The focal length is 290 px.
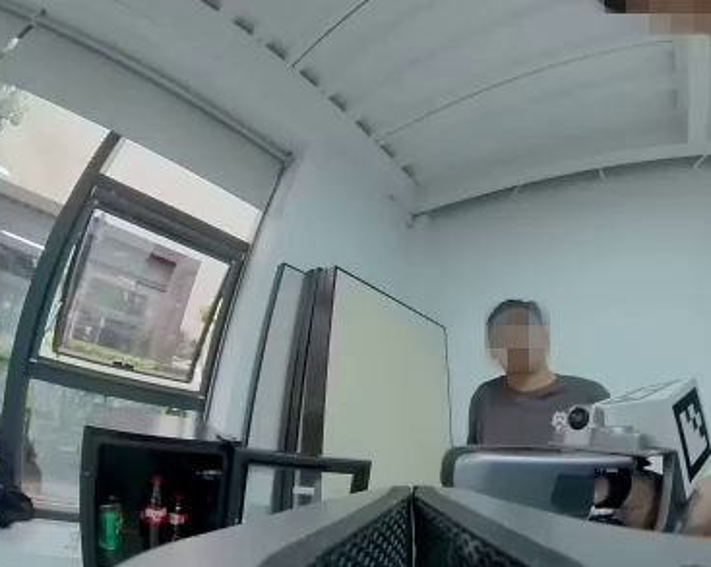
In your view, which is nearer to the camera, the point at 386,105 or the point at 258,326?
the point at 258,326

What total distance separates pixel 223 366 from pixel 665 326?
7.468 feet

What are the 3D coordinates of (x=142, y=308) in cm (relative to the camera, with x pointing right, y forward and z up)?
(-112.7, 143.3, -8.2)

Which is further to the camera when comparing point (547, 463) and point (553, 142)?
point (553, 142)

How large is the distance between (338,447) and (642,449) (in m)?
1.094

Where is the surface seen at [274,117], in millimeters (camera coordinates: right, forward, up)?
(-509, 1760, 1020)

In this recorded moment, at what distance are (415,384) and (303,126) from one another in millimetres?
1707

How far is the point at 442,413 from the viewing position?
1521 mm

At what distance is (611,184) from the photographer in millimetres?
1474

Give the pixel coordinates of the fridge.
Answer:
[146,511]

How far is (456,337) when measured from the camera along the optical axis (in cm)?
178.8

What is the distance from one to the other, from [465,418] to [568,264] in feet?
3.718

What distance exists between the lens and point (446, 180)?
7.563 feet

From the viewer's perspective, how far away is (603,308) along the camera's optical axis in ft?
4.046

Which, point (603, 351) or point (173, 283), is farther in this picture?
point (173, 283)

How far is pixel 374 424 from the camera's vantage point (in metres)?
1.182

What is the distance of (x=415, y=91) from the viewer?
176.1 centimetres

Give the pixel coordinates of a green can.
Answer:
(109, 527)

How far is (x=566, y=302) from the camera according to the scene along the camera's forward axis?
1.393 m
